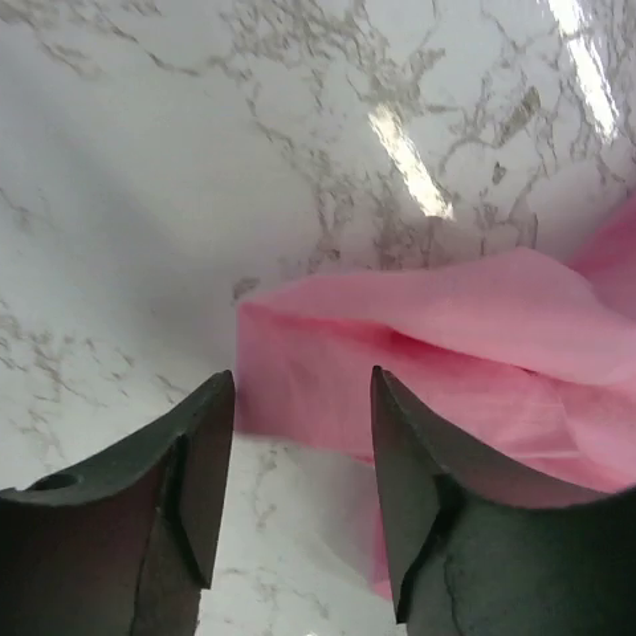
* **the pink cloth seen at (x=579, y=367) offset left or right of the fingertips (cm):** 10.8 right
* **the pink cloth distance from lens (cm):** 20.1
